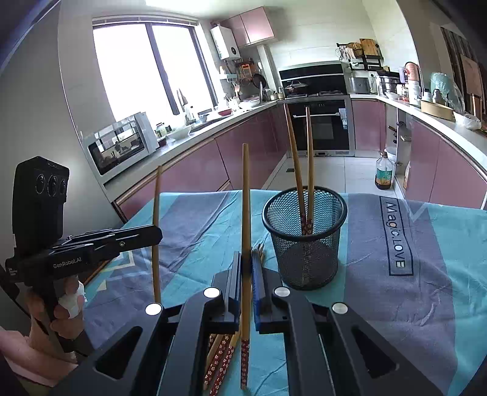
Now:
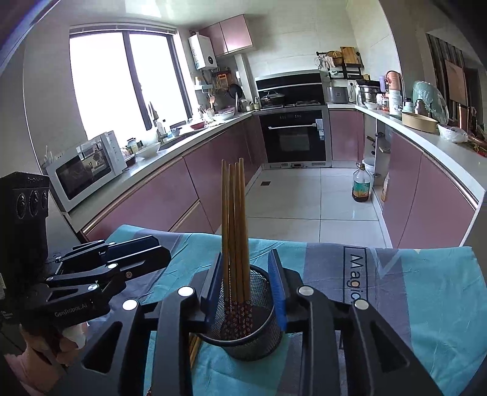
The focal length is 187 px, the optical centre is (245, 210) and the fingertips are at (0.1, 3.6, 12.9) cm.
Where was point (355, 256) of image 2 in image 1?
[390, 203]
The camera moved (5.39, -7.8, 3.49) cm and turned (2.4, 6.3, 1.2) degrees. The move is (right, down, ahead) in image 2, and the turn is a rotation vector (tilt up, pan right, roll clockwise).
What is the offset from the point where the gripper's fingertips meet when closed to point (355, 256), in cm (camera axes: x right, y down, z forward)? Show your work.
Match in image 1: (390, 203)
Lens distortion: too large to triangulate
Depth ~ 25.5 cm
Right of the camera ~ 17.7 cm
Down from the camera ~ 7.2 cm
From the fingertips = (right, down, depth) - fingertips = (17.7, 7.2, 25.5) - (0.1, 3.6, 12.9) = (17.6, 3.6, 12.6) cm
Between the fingers? no
